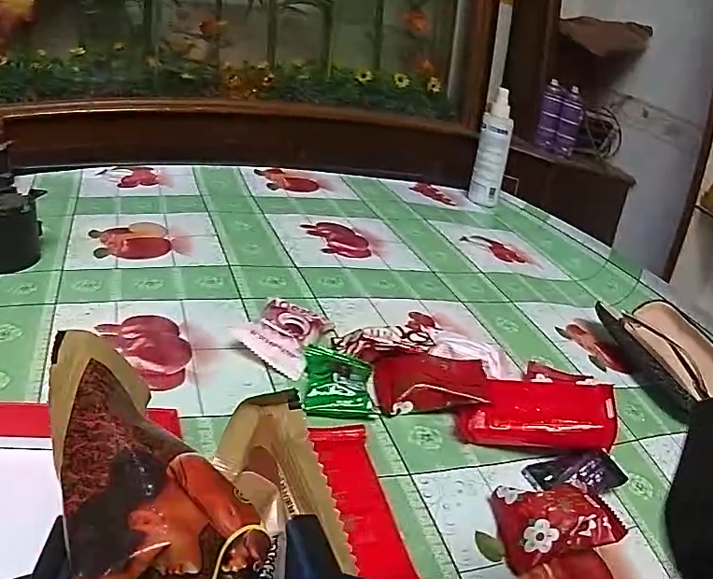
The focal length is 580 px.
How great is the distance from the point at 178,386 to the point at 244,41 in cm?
126.6

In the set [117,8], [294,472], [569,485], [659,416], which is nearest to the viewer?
[294,472]

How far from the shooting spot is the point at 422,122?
157.2 centimetres

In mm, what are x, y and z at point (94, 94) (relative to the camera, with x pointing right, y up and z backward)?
(-603, 501, -1258)

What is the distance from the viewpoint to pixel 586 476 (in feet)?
1.03

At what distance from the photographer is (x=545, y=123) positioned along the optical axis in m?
1.65

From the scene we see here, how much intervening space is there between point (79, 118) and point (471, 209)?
36.07 inches

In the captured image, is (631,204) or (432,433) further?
(631,204)

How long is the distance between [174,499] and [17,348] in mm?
292

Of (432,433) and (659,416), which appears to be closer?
(432,433)

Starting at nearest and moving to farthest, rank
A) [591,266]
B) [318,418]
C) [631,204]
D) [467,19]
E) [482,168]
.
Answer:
[318,418] < [591,266] < [482,168] < [467,19] < [631,204]

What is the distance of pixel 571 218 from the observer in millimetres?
1727

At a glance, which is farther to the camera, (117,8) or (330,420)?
(117,8)

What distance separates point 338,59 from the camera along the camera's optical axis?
1500 millimetres

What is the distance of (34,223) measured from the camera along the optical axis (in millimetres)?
423

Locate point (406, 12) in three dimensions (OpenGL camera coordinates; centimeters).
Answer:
(18.8, 78.7, -152.3)

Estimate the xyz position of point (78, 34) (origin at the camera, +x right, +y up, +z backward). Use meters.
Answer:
(-0.610, 0.645, -1.181)

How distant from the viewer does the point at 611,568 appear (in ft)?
0.89

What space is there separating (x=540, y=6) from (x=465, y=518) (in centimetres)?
172.4

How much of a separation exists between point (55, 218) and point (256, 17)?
1.05 metres

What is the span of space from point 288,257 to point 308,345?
17.8cm

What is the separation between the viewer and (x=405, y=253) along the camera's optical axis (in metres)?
0.60

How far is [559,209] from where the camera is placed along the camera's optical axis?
1685 millimetres
